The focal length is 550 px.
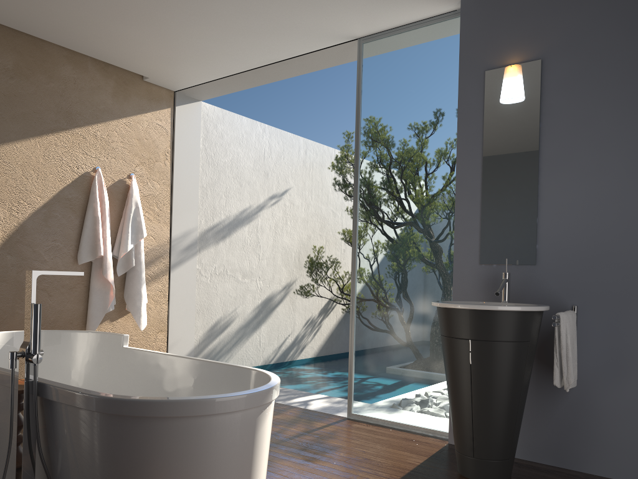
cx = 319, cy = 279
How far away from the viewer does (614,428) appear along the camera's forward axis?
10.3 ft

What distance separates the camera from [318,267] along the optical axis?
7.08 m

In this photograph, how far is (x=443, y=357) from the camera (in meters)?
3.17

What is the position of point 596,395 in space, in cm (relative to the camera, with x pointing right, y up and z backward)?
(161, -67, -319)

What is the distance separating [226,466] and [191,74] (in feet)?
13.8

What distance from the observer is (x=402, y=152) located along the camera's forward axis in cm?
412

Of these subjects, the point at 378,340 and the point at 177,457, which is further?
the point at 378,340

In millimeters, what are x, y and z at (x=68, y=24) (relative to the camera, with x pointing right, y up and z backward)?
(-1932, 1966, -4246)

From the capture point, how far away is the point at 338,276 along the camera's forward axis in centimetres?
737

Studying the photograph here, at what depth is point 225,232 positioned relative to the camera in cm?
635

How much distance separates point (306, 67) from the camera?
497cm

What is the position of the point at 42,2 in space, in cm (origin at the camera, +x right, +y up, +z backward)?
(-197, 197, -392)

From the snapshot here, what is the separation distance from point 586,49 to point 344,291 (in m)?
4.95

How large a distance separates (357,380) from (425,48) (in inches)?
99.8

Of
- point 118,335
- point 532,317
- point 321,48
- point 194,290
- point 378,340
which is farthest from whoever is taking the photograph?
point 194,290

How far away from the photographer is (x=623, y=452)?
310 centimetres

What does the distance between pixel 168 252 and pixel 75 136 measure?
1.42m

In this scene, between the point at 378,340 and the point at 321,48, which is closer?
the point at 378,340

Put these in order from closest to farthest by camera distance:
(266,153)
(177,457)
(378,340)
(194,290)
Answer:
(177,457)
(378,340)
(194,290)
(266,153)

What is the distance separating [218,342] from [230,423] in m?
4.29

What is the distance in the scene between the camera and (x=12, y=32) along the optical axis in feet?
14.6

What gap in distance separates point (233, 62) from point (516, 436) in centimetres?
384
